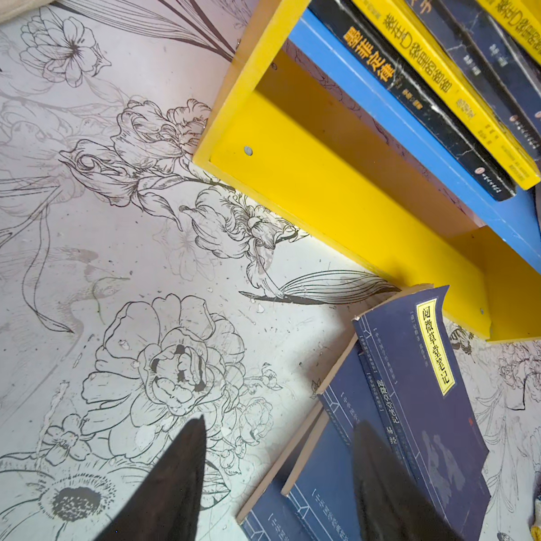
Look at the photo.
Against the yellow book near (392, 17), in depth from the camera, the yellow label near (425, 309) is farther.
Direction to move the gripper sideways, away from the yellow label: left.
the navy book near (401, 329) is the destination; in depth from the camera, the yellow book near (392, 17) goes farther
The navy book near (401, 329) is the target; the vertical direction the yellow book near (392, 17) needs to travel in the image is down.
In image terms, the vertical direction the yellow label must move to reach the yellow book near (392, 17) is up.
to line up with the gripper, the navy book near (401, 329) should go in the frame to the left.
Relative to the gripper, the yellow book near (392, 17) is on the right.
